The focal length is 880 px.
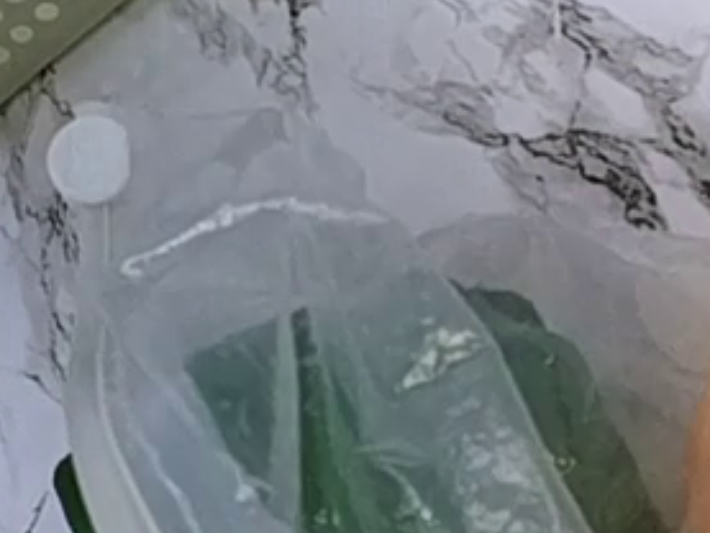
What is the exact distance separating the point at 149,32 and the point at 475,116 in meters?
0.147

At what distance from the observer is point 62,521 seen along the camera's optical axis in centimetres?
25.1

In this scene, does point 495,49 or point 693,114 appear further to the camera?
point 495,49

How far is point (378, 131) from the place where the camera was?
0.234 metres

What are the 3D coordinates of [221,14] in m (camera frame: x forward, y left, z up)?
(0.288, 0.044, 0.085)

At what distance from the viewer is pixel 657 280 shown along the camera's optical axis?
17.5 cm

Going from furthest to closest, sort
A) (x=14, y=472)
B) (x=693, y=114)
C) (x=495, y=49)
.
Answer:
(x=14, y=472) > (x=495, y=49) > (x=693, y=114)

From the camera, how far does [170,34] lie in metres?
0.301

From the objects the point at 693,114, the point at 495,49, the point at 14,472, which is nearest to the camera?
the point at 693,114

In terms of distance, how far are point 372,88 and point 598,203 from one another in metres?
0.077

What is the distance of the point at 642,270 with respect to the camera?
0.588 feet

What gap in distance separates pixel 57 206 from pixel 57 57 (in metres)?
0.073

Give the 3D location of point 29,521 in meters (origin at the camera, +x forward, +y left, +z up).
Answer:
(0.260, 0.102, -0.082)

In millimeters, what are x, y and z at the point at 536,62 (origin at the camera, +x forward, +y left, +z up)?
(213, -46, 50)

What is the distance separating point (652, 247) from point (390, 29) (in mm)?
103

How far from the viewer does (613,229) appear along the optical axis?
188 mm

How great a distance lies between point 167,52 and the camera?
0.975ft

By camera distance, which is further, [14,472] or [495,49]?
[14,472]

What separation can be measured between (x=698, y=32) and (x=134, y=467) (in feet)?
0.521

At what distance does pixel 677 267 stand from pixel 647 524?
55mm

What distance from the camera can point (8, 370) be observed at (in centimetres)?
29.0

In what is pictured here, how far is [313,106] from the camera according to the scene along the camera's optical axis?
0.821ft
